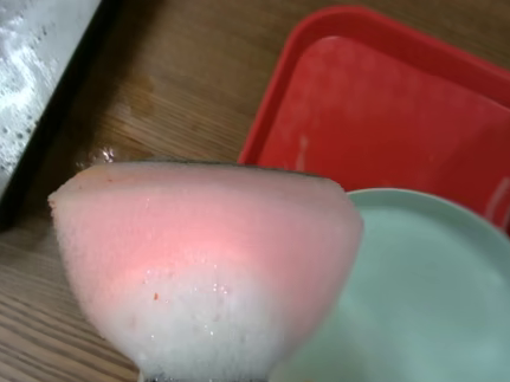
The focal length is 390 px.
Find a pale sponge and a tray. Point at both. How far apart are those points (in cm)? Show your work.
Pale sponge: pixel (210, 247), depth: about 7.7 cm
Tray: pixel (391, 112), depth: about 27.1 cm
Offset across the image: about 15.1 cm
Depth offset = 27.1 - 7.7 = 19.4 cm
Total distance = sqrt(offset across the image^2 + depth offset^2) = sqrt(15.1^2 + 19.4^2) = 24.6 cm
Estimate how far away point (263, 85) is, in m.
0.267
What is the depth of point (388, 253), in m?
0.244
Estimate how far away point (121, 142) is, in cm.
25.3
